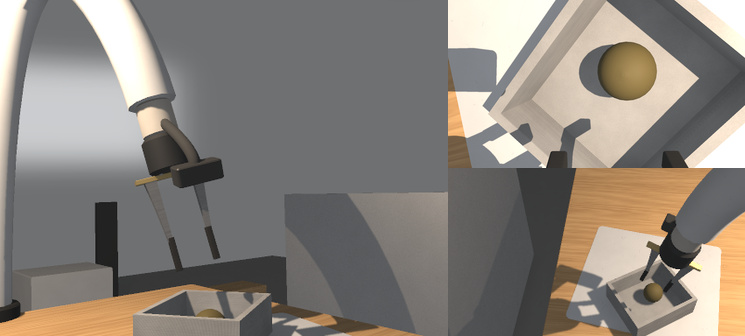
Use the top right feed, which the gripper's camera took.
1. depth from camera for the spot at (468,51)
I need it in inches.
About 9.0 inches.
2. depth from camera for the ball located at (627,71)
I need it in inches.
About 6.0 inches.
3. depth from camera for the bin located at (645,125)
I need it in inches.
About 7.8 inches.
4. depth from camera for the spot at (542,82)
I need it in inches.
About 8.1 inches.
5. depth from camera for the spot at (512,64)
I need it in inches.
About 8.6 inches.
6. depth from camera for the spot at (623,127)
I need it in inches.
About 8.0 inches.
